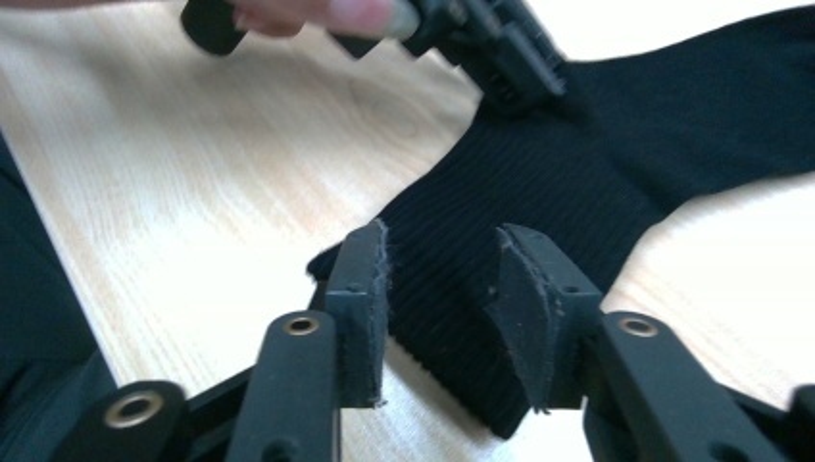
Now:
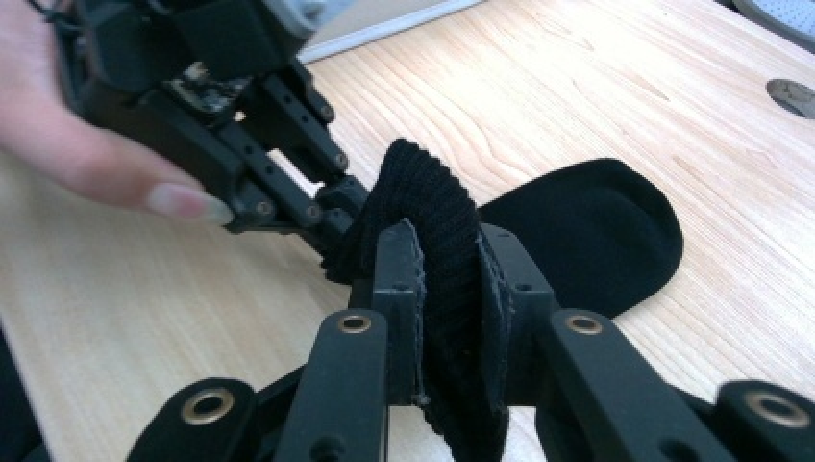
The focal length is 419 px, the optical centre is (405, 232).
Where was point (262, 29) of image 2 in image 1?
moved
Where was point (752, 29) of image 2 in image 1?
out of view
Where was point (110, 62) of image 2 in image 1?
out of view
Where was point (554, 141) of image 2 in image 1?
[654, 20]
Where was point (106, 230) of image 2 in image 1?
[148, 115]
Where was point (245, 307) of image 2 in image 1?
[312, 190]
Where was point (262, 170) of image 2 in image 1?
moved
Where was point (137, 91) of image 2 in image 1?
out of view
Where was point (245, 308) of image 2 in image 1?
[312, 192]
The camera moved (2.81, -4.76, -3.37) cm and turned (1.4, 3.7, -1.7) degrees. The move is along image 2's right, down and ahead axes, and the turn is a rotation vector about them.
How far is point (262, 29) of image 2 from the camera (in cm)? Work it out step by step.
Match in image 1: it moved, so can't triangulate
Depth by eye ≈ 11.2 cm
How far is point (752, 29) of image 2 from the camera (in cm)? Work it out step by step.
Match in image 1: out of view, so can't triangulate
Depth by eye ≈ 39.1 cm
